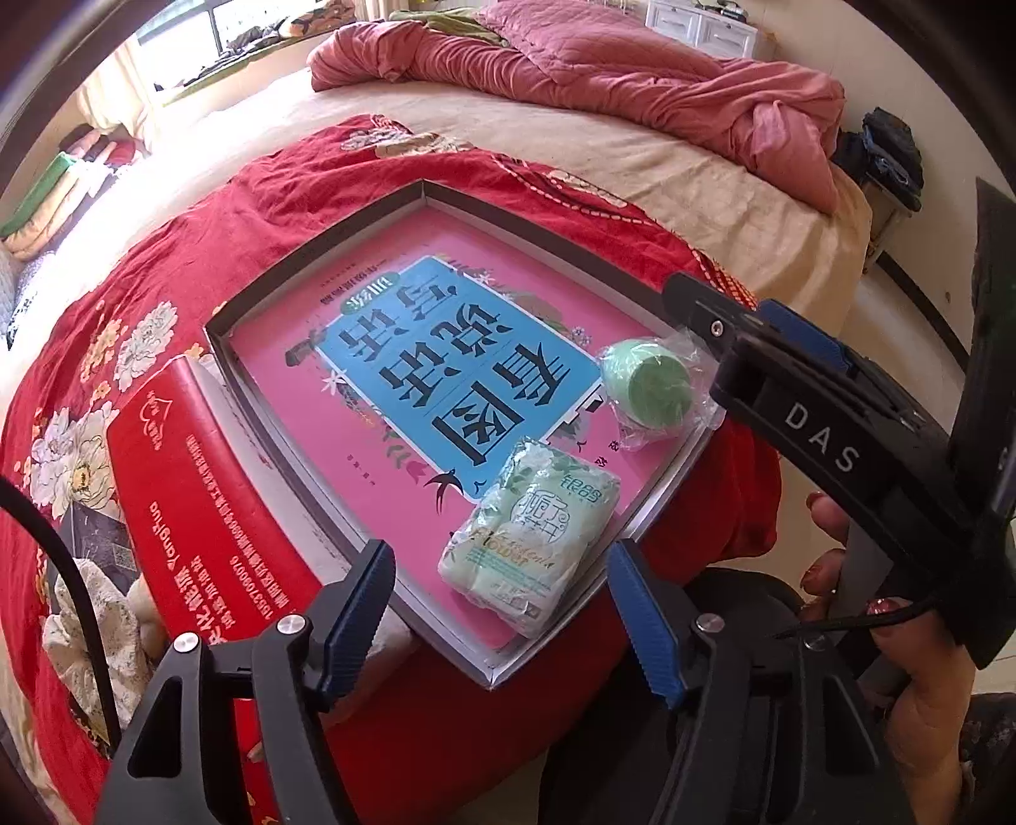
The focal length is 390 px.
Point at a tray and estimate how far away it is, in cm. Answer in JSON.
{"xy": [317, 253], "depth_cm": 25.7}
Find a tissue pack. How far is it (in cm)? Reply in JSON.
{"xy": [530, 540], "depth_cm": 15.6}
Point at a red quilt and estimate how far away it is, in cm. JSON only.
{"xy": [286, 178], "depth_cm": 34.2}
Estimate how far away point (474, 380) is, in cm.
22.2
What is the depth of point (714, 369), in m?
0.187
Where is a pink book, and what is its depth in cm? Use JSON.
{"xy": [406, 267], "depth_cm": 26.5}
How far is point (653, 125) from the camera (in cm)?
41.0
